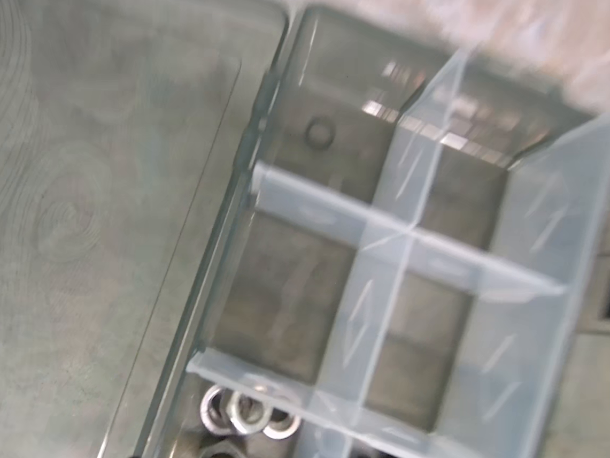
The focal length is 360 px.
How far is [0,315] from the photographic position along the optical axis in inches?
6.19

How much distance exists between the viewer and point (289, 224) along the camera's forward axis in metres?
0.192

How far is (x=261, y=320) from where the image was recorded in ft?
0.597

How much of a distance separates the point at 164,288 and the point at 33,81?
125 millimetres

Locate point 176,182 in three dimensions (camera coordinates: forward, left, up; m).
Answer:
(0.185, 0.069, 0.023)

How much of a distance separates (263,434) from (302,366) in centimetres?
3.7

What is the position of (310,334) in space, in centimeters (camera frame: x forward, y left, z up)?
(18.6, -0.1, -5.2)

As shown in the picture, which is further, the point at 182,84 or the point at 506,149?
the point at 506,149

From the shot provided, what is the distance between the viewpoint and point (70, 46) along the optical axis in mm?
185

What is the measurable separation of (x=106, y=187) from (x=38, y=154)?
3.9 centimetres

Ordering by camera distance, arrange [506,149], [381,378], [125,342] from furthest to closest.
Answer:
[506,149], [381,378], [125,342]

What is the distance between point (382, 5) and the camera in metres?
0.226

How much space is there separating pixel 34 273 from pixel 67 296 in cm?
2.0

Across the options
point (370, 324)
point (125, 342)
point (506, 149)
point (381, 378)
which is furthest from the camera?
point (506, 149)

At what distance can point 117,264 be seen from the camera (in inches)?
6.80

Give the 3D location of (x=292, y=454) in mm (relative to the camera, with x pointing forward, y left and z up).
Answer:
(174, 7, -106)

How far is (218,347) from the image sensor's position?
174mm

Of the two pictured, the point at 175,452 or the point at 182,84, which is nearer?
the point at 175,452

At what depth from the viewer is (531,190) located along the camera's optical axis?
19.8 centimetres

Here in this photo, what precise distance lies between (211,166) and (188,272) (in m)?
0.054

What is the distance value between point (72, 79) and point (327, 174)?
0.145 m

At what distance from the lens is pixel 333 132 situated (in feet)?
0.676
